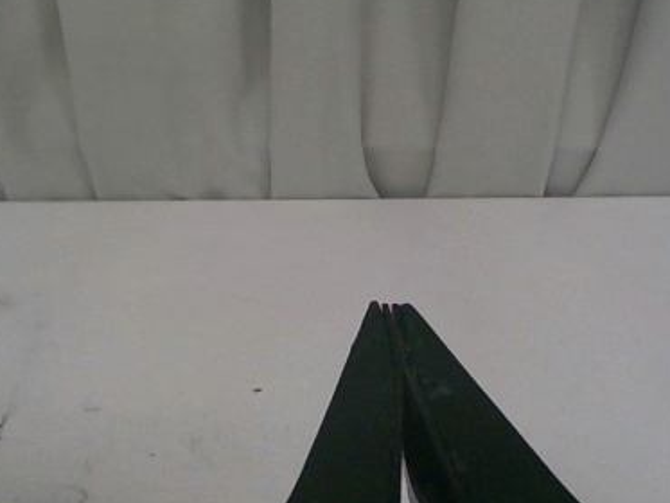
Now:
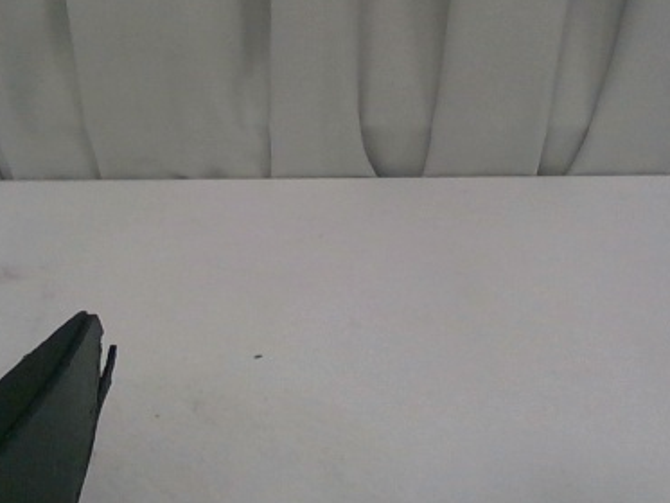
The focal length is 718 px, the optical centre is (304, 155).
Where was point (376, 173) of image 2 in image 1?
[379, 194]
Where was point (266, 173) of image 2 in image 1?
[266, 194]
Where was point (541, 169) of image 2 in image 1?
[547, 191]
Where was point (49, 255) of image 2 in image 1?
[43, 281]
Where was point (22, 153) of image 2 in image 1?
[16, 173]
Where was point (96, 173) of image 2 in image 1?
[91, 194]
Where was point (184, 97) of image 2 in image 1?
[181, 118]
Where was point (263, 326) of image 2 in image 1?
[262, 357]
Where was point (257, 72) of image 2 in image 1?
[257, 92]
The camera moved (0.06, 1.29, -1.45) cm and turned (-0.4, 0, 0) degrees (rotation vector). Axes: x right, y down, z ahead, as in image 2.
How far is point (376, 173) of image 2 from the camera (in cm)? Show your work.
In image 1: (379, 194)
Lens distortion: small
Corrected for the turn = (379, 194) rotated by (0.4, 0, 0) degrees = (379, 189)
Parallax in y = 189 - 173 = 16 px
Pixels from centre = 189 - 155 = 34 px
Depth = (focal length * move down - pixels from centre * move ahead) / parallax = (718 * 1.29 - 34 * (-1.45)) / 16 = (926.22 - (-49.3)) / 16 = 975.52 / 16 = 61.0 cm
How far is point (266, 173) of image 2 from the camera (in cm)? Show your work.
In image 1: (266, 194)
Lens distortion: small
Corrected for the turn = (266, 194) rotated by (0.4, 0, 0) degrees = (266, 189)
Parallax in y = 189 - 173 = 16 px
Pixels from centre = 189 - 155 = 34 px
Depth = (focal length * move down - pixels from centre * move ahead) / parallax = (718 * 1.29 - 34 * (-1.45)) / 16 = (926.22 - (-49.3)) / 16 = 975.52 / 16 = 61.0 cm
